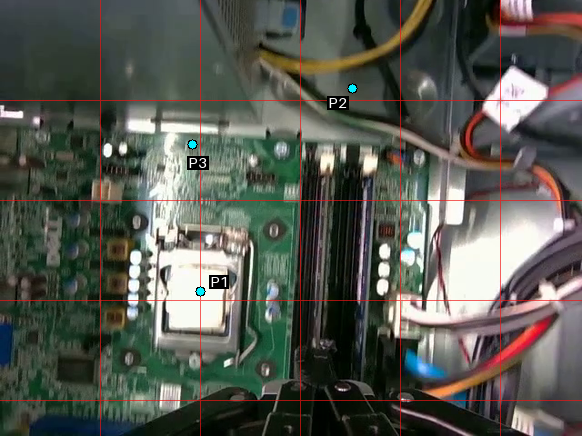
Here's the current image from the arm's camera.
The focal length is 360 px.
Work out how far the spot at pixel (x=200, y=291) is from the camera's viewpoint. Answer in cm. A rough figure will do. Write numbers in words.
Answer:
Nineteen centimetres
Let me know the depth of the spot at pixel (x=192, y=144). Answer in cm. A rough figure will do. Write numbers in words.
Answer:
Twenty centimetres
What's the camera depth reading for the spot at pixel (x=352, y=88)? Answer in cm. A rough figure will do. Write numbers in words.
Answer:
Twenty centimetres
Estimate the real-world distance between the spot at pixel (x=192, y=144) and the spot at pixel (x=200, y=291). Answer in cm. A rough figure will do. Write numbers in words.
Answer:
Eight centimetres
